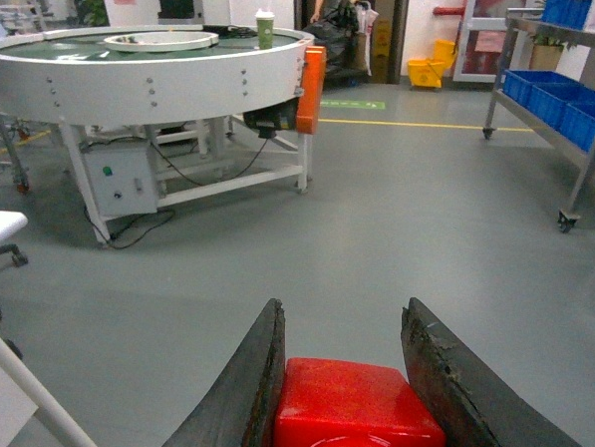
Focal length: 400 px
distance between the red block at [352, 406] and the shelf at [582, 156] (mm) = 2344
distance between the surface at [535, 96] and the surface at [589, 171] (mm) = 854
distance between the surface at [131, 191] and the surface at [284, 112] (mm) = 847
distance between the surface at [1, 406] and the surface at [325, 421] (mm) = 966
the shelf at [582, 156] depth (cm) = 193.4
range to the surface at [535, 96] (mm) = 2528
